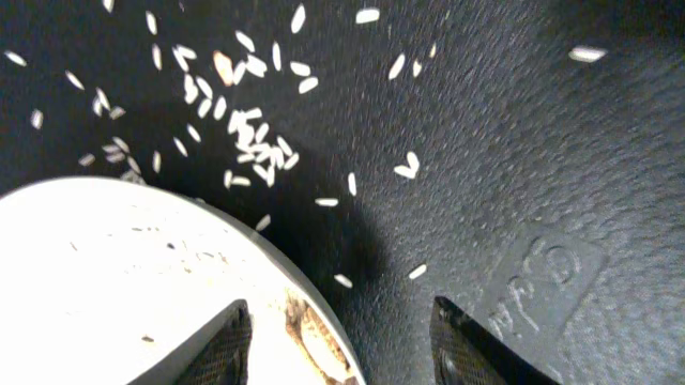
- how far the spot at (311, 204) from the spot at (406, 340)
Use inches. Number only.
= 2.3
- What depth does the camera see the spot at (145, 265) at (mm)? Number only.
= 134
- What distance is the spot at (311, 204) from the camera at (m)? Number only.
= 0.119
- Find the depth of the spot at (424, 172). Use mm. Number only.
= 110
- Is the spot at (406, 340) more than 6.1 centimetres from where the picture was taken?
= Yes.
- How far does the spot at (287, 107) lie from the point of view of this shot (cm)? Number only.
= 11.5
